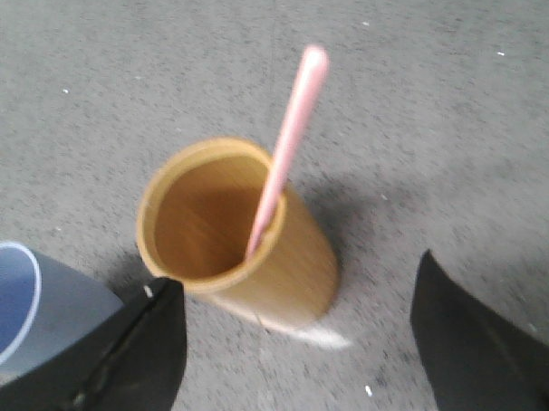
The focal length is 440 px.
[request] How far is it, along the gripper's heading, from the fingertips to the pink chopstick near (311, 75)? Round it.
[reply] About 2 in.
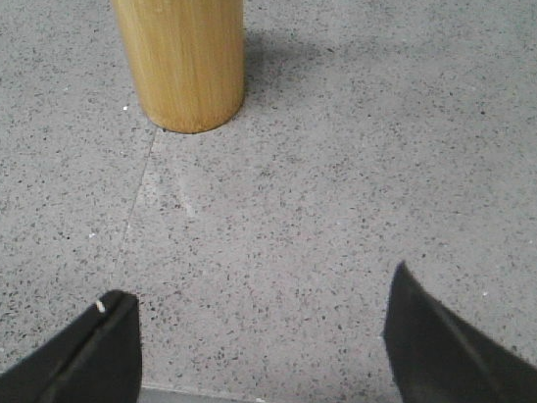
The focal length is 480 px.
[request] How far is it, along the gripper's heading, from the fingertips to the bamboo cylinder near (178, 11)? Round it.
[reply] About 7 in.
